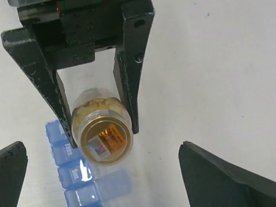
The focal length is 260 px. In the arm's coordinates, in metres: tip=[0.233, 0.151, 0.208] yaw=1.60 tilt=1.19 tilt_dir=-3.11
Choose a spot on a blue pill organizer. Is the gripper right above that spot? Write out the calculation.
Blue pill organizer: at (81, 206)
Where the gripper would land: (104, 158)
Offset right in the picture ≈ -0.027 m
Offset up in the picture ≈ -0.035 m
Picture right, in the arm's axes = (cos(yaw), sin(yaw)) = (cos(1.60), sin(1.60)) = (-0.029, 1.000)
Picture up, in the arm's axes = (-sin(yaw), cos(yaw)) = (-1.000, -0.029)
Move = offset right · picture right + offset up · picture up = -0.027 · (-0.029, 1.000) + (-0.035) · (-1.000, -0.029) = (0.036, -0.026) m
Target = tip + move = (0.233, 0.151) + (0.036, -0.026) = (0.269, 0.125) m
Length of the move = √(0.036² + (-0.026)²) = 0.044 m
Lined up (within 0.02 m)? 0.044 ≥ 0.02, so no
